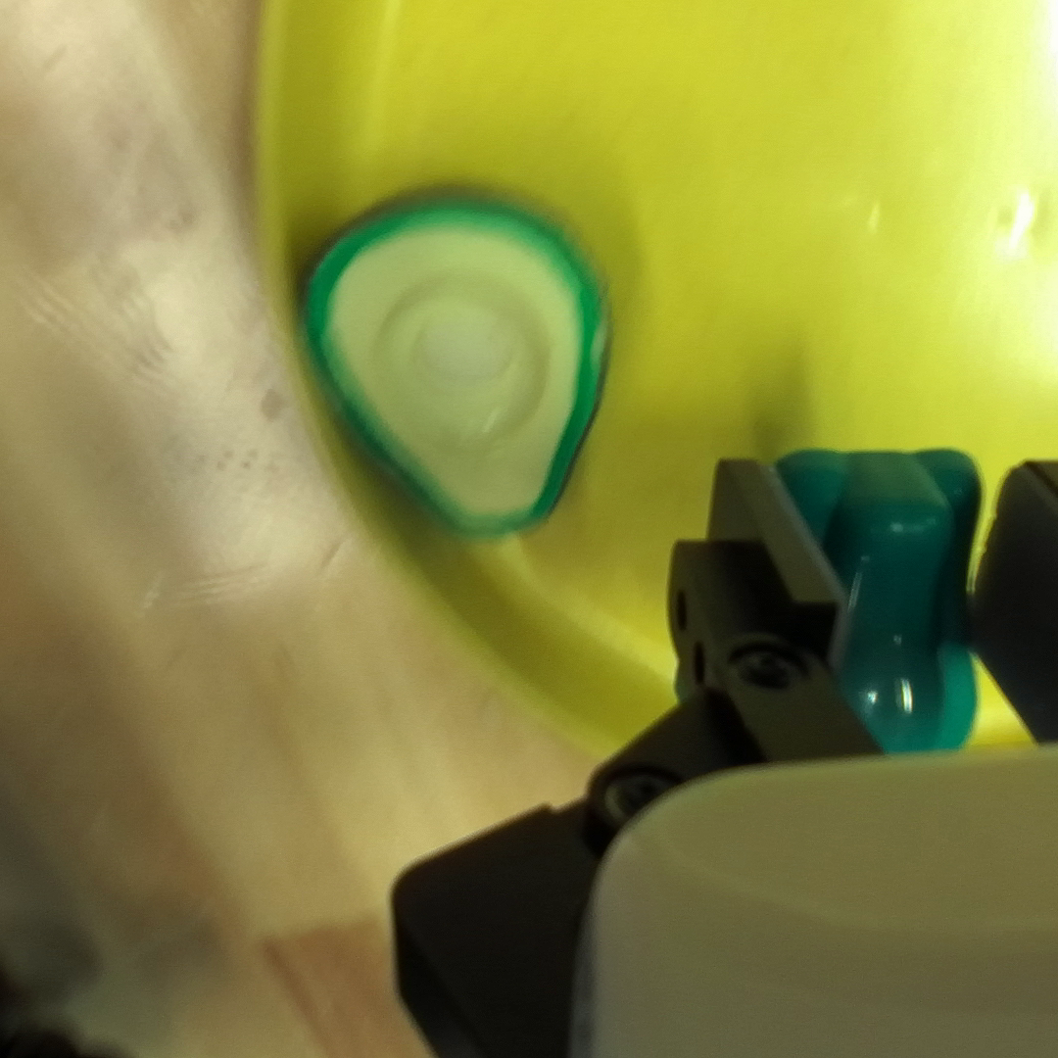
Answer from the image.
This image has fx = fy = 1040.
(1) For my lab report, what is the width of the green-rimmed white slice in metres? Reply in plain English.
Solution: 0.053 m
